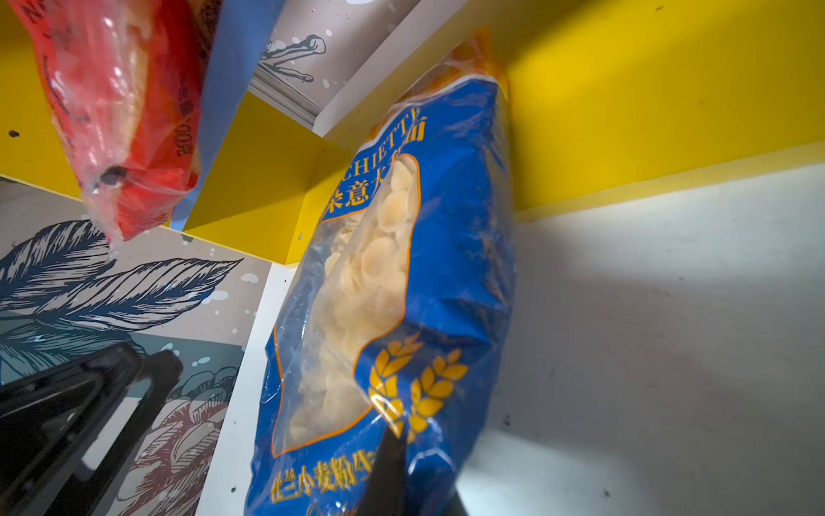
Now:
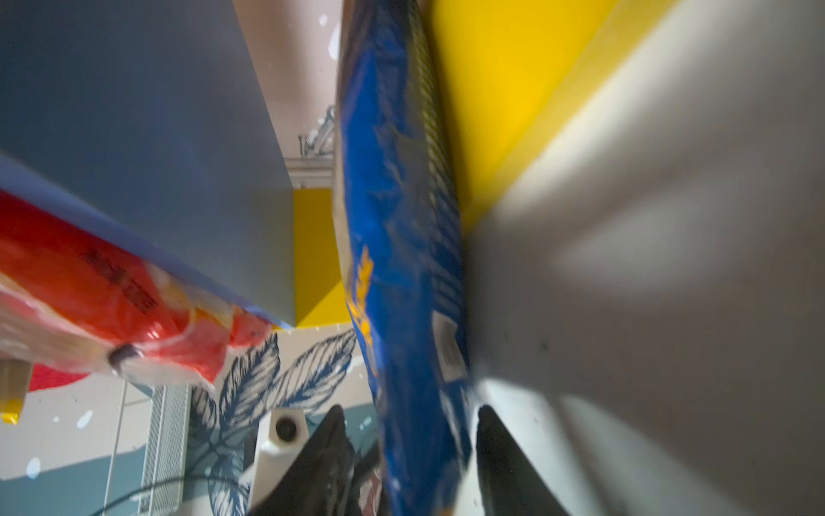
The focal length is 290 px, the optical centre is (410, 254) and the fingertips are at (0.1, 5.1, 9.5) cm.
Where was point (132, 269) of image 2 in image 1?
[194, 111]
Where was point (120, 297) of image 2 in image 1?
[173, 130]
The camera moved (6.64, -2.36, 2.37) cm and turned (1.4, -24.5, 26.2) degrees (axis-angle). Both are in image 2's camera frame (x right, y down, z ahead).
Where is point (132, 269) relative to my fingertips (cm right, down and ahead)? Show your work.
Match in image 1: (194, 111)
Lens distortion: small
Corrected for the turn = (194, 111) rotated by (-1.4, 24.5, -26.2) degrees = (317, 210)
Parallax in x = 317 - 132 = 185 px
Pixels from centre = 317 - 410 = -93 px
Depth = (focal length × move right - pixels from centre × move ahead) / parallax = (290 × 6.64 - (-93) × 2.37) / 185 = (1925.6 - (-220.41)) / 185 = 2146.01 / 185 = 11.6 cm
Right of the camera = (x - centre x) × depth / focal length = (132 - 410) × 11.6 / 290 = -11.1 cm
Down from the camera = (y - centre y) × depth / focal length = (269 - 254) × 11.6 / 290 = 0.6 cm
Offset = (right, down, depth) - fingertips = (-11.1, 0.6, 11.6) - (0.1, 5.1, 9.5) = (-11.2, -4.5, 2.1) cm
Between the fingers? no
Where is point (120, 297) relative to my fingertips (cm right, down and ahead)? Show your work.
Match in image 1: (173, 130)
Lens distortion: small
Corrected for the turn = (173, 130) rotated by (-1.4, 24.5, -26.2) degrees = (311, 231)
Parallax in x = 311 - 120 = 191 px
Pixels from centre = 311 - 410 = -99 px
Depth = (focal length × move right - pixels from centre × move ahead) / parallax = (290 × 6.64 - (-99) × 2.37) / 191 = (1925.6 - (-234.63)) / 191 = 2160.23 / 191 = 11.3 cm
Right of the camera = (x - centre x) × depth / focal length = (120 - 410) × 11.3 / 290 = -11.3 cm
Down from the camera = (y - centre y) × depth / focal length = (297 - 254) × 11.3 / 290 = 1.7 cm
Offset = (right, down, depth) - fingertips = (-11.3, 1.7, 11.3) - (0.1, 5.1, 9.5) = (-11.4, -3.4, 1.8) cm
Between the fingers? no
